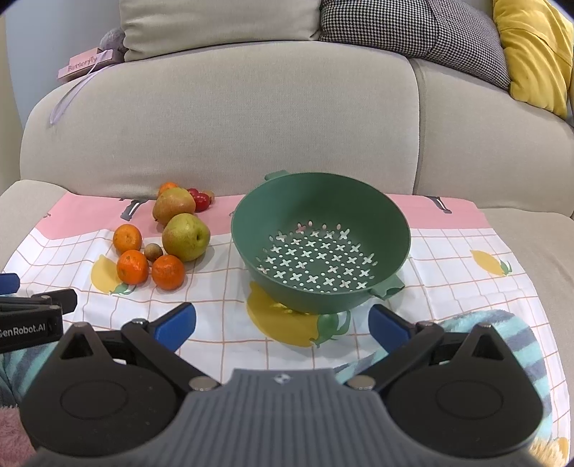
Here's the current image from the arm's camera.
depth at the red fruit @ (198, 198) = 44 cm
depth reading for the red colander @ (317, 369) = no red colander in this image
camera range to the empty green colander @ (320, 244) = 38 cm
